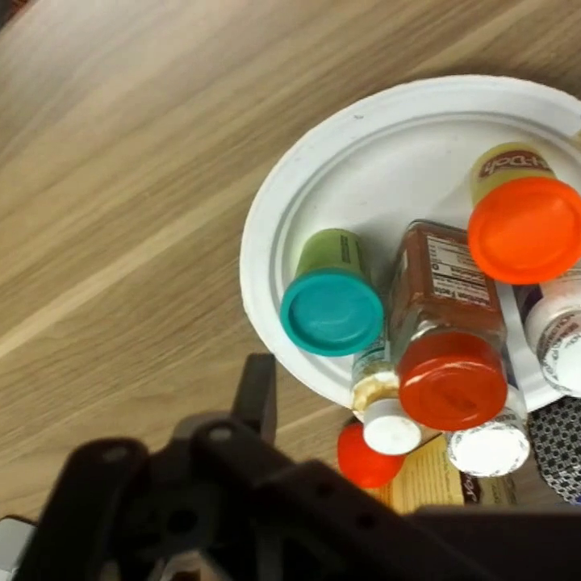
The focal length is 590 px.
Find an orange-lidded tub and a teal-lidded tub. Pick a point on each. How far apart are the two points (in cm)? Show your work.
Orange-lidded tub: pixel (529, 229), depth ~ 25.3 cm
Teal-lidded tub: pixel (332, 312), depth ~ 29.2 cm
Offset in the image plane ~ 9.2 cm
Depth offset = 29.2 - 25.3 = 3.9 cm
Straight-line distance = sqrt(offset in the image plane**2 + depth offset**2) = sqrt(9.2**2 + 3.9**2) = 10.0 cm
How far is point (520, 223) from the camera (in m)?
0.252
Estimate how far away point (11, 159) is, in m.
0.316
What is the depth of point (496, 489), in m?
0.397
